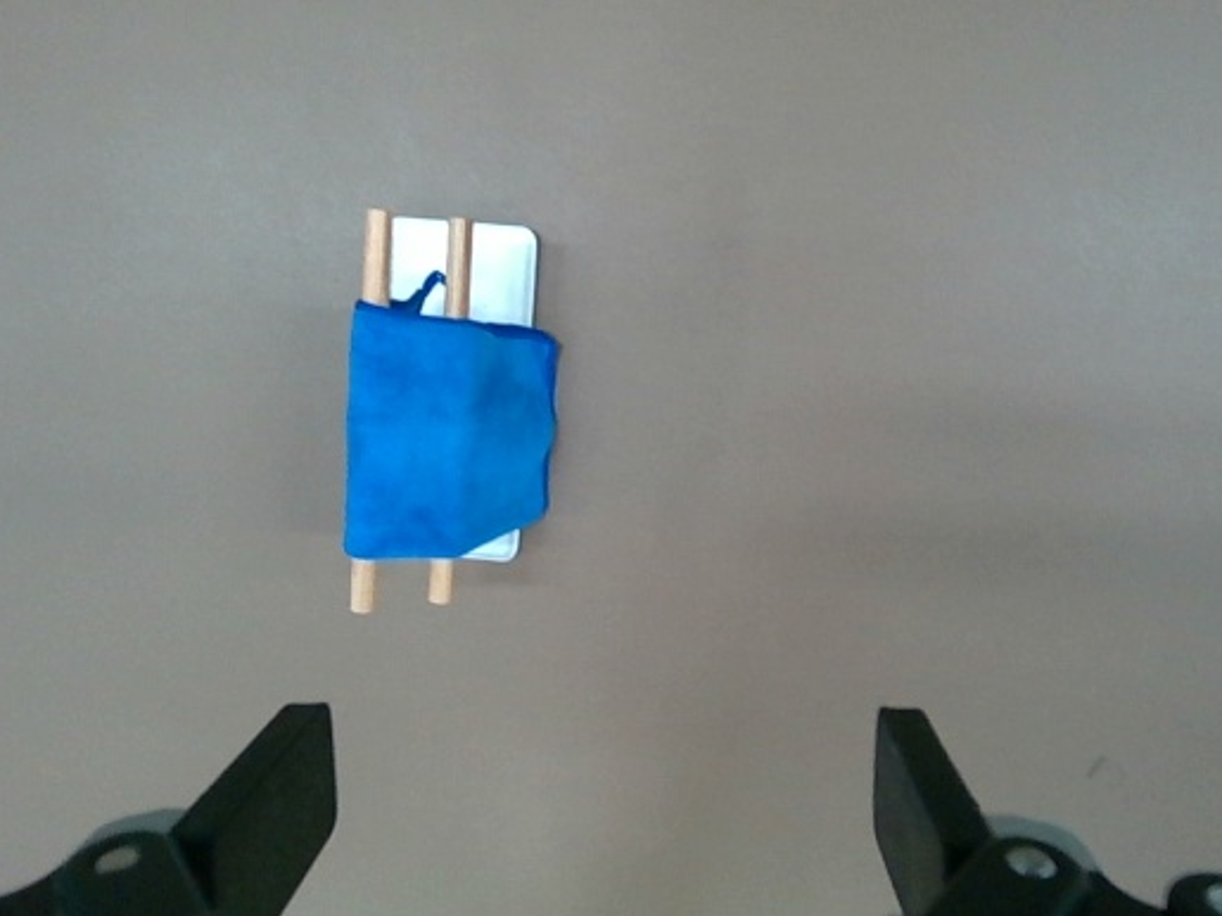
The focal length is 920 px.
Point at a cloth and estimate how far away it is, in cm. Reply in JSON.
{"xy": [452, 395], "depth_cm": 54.4}
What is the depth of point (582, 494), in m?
0.67
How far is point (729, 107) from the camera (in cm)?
64.0
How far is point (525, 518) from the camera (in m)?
0.64
